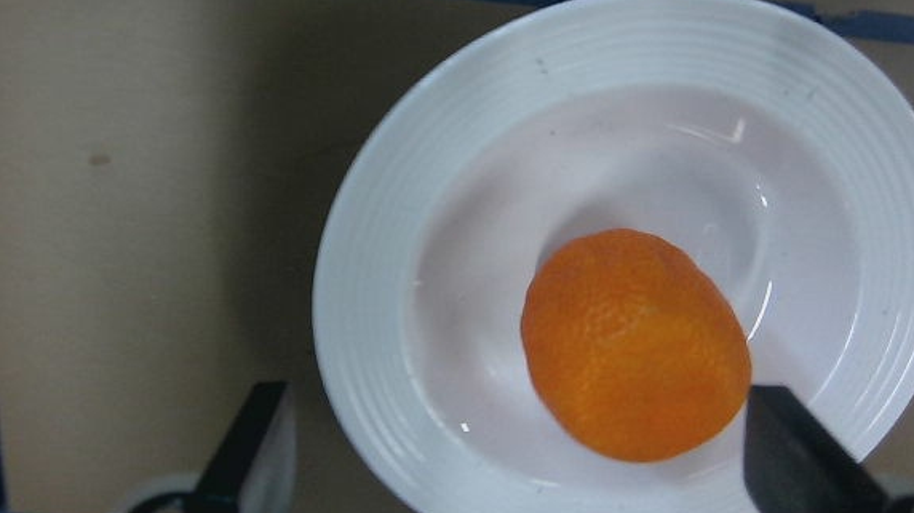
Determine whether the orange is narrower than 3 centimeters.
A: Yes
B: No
B
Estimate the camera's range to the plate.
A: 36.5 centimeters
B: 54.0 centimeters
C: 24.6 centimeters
C
